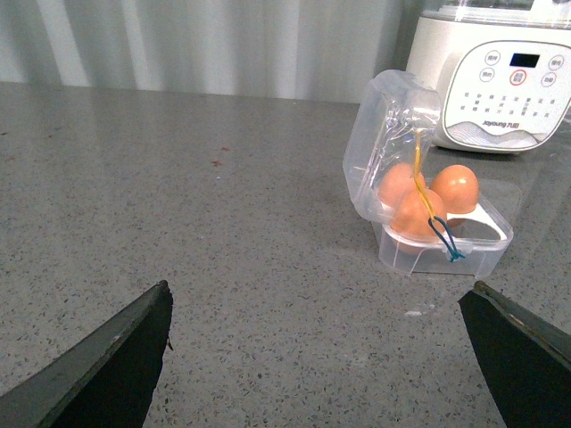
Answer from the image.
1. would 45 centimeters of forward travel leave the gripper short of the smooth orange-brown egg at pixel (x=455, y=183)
No.
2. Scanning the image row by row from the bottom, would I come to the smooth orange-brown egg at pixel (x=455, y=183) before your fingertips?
No.
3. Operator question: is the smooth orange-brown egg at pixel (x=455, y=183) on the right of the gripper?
Yes.
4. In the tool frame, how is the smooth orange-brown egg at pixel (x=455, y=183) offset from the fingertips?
Right: 13.3 centimeters / down: 5.2 centimeters / forward: 19.2 centimeters.
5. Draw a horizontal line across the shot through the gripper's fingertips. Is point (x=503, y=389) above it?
No.
